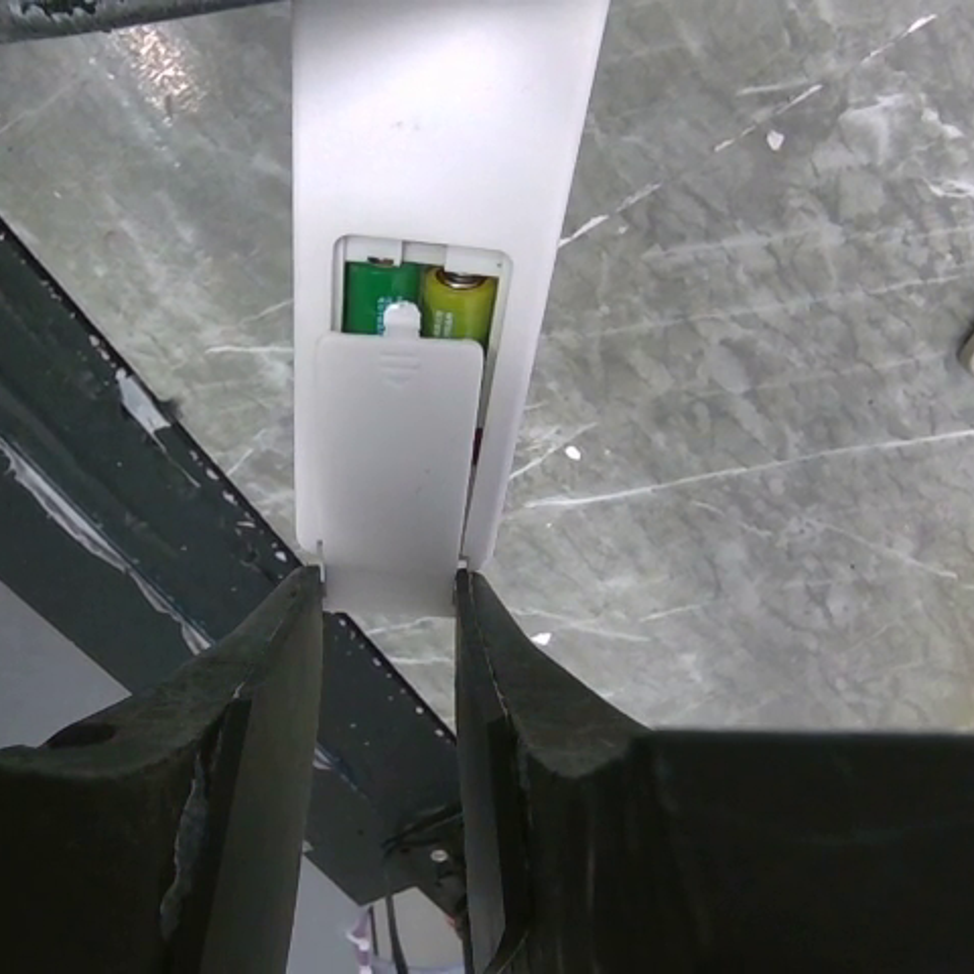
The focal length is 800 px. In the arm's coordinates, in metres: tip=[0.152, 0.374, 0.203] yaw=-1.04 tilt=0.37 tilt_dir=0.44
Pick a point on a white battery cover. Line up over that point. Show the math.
White battery cover: at (392, 457)
Going straight down, the gripper lands at: (386, 572)
Offset right in the picture ≈ 0.001 m
Offset up in the picture ≈ 0.026 m
Picture right, in the arm's axes = (cos(yaw), sin(yaw)) = (cos(-1.04), sin(-1.04)) = (0.506, -0.862)
Picture up, in the arm's axes = (-sin(yaw), cos(yaw)) = (0.862, 0.506)
Move = offset right * picture right + offset up * picture up = 0.001 * (0.506, -0.862) + 0.026 * (0.862, 0.506) = (0.023, 0.012) m
New position = tip + move = (0.152, 0.374) + (0.023, 0.012) = (0.175, 0.386) m
Length of the move = sqrt(0.023^2 + 0.012^2) = 0.026 m
Lined up to begin with (within 0.02 m)? 0.026 >= 0.02, so no
